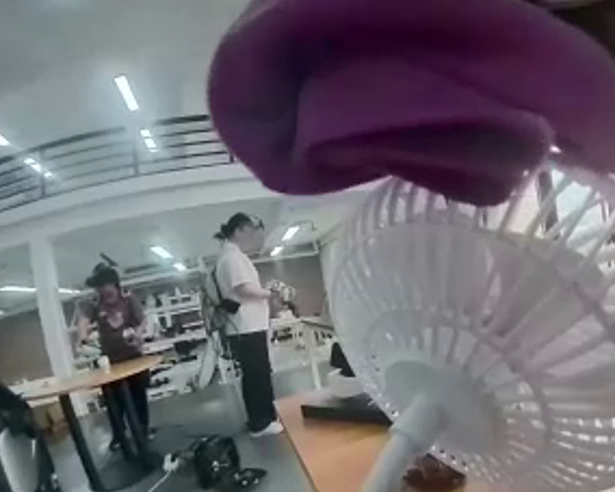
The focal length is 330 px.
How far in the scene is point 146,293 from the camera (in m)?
4.318

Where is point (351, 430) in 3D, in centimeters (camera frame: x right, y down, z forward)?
(6.8, 29.7, 47.1)

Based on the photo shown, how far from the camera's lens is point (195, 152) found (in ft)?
14.937

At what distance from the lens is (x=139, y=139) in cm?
439.6

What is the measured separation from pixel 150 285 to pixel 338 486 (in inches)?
180.63

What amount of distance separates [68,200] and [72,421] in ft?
9.799

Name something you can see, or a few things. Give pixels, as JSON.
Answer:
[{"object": "purple cloth", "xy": [403, 81]}]

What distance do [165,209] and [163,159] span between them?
79.8 cm

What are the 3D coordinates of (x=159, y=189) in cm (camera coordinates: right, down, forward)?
(-182.4, -74.9, 410.2)

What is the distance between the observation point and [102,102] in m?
5.786

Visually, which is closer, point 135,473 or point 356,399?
point 356,399

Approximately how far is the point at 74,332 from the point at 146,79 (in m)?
4.008

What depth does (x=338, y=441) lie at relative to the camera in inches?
17.19

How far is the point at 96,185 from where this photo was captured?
391.1 centimetres

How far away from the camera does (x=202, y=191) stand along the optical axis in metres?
4.223

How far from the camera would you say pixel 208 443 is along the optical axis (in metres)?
1.647
